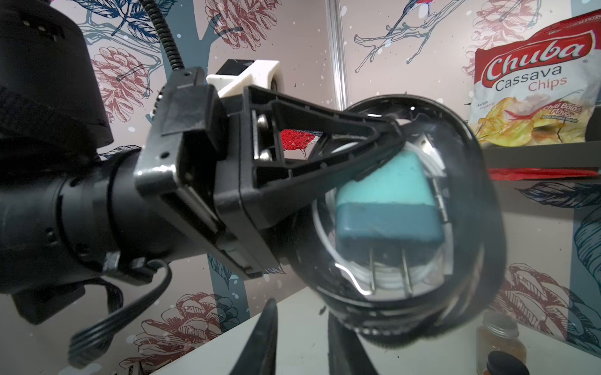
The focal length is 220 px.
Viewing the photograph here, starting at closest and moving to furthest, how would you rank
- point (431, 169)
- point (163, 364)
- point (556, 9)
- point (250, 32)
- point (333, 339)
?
point (333, 339) < point (431, 169) < point (556, 9) < point (163, 364) < point (250, 32)

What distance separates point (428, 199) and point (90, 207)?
0.140m

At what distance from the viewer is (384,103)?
11.5 cm

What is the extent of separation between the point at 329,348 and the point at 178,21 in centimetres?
69.4

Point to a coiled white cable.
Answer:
[379, 281]

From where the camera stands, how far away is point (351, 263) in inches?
3.58

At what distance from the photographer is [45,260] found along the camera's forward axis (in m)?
0.091

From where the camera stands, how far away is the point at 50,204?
0.300 ft

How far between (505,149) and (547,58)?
15.7cm

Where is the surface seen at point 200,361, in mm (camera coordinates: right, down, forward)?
(-228, 372, 501)

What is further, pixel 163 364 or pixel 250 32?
pixel 250 32

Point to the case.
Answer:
(470, 229)

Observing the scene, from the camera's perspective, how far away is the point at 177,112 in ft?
0.253

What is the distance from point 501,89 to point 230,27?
0.645m

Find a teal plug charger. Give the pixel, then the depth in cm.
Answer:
(386, 202), 9.1 cm

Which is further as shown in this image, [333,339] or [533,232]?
[533,232]

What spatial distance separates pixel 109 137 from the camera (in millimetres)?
116

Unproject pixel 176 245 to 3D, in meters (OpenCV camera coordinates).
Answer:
(-0.056, 0.024, 0.098)

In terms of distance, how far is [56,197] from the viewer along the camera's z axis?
9.3cm

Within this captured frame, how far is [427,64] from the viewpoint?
574 mm
